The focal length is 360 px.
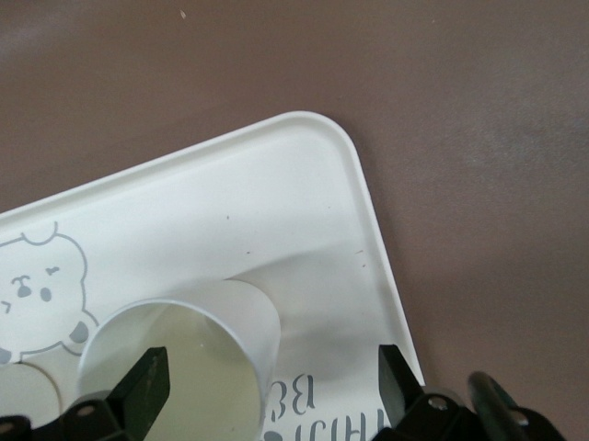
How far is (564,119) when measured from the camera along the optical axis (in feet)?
0.611

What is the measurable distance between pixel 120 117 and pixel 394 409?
0.221 meters

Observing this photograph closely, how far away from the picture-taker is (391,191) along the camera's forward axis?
0.201 metres

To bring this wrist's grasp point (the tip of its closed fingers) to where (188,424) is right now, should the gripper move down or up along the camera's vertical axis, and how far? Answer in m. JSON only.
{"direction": "down", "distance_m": 0.040}

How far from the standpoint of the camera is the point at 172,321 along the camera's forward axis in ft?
0.673

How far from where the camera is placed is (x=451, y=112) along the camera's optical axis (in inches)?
7.67

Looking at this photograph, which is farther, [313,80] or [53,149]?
[53,149]

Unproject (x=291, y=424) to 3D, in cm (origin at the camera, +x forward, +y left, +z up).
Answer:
(21.3, 0.3, -12.2)

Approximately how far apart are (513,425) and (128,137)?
235 mm

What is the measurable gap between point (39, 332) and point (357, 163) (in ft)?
0.776

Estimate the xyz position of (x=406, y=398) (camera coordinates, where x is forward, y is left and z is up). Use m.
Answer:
(0.113, -0.035, -0.056)

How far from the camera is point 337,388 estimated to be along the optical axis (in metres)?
0.208

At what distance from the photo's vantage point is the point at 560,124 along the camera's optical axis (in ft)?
0.613

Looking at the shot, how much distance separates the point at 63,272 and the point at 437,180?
0.242 m

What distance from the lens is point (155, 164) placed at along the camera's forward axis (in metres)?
0.213

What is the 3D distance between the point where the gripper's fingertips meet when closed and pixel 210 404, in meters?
0.056

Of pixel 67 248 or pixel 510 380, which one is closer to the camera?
pixel 510 380

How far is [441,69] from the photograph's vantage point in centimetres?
19.5

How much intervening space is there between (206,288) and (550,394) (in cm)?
19.8

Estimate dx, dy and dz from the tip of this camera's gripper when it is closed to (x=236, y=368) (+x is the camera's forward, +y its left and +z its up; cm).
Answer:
(4.7, 2.5, -2.8)

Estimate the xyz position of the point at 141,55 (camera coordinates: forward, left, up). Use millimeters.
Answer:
(220, 97, 104)

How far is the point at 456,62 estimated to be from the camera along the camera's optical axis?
0.634ft

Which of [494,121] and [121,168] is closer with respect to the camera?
[494,121]

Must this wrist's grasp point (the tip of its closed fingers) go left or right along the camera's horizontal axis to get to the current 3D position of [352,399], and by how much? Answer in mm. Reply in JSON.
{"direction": "right", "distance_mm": 43}

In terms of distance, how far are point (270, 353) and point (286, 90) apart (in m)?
0.145
